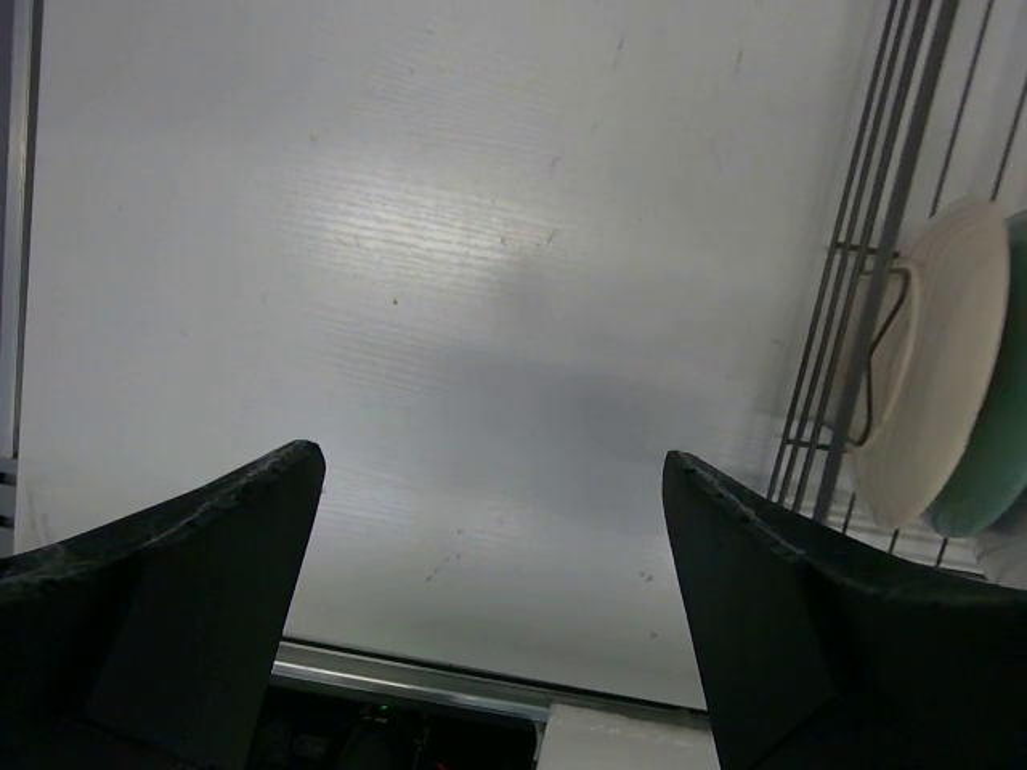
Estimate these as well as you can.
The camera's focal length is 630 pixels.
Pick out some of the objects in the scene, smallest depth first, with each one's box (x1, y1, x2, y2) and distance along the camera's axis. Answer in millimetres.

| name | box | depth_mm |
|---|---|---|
| green plate | [924, 212, 1027, 537] | 238 |
| white plate | [852, 199, 1009, 528] | 240 |
| metal wire dish rack | [767, 0, 1027, 574] | 338 |

